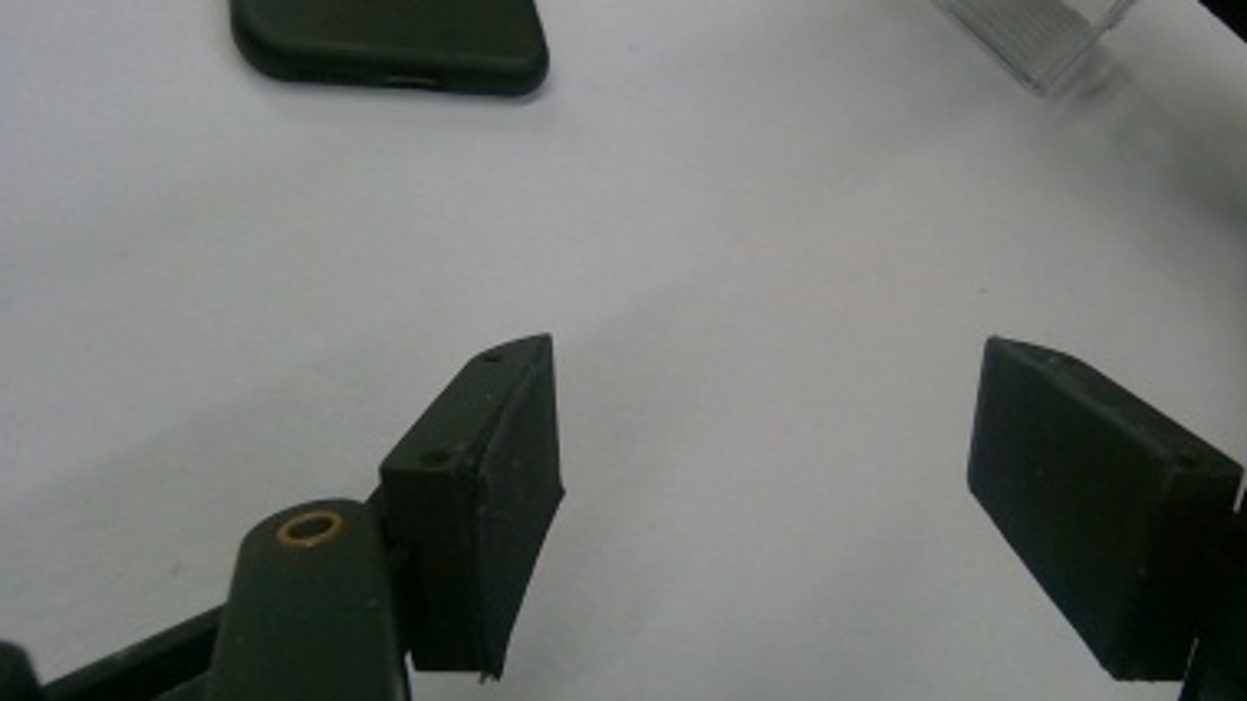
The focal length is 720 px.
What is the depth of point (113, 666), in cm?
5.9
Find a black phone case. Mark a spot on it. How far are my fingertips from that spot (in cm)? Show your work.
Where the fingertips would meet: at (758, 391), depth: about 11.2 cm
Black phone case: at (439, 37), depth: about 18.9 cm
Forward = object depth - fingertip depth = 18.9 - 11.2 = 7.7 cm
Right of the fingertips: about -7.8 cm
Down from the fingertips: about -9.3 cm
Total distance = sqrt(forward^2 + right^2 + down^2) = sqrt(7.7^2 + (-7.8)^2 + (-9.3)^2) = 14.4 cm
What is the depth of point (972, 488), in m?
0.113
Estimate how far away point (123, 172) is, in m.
0.151
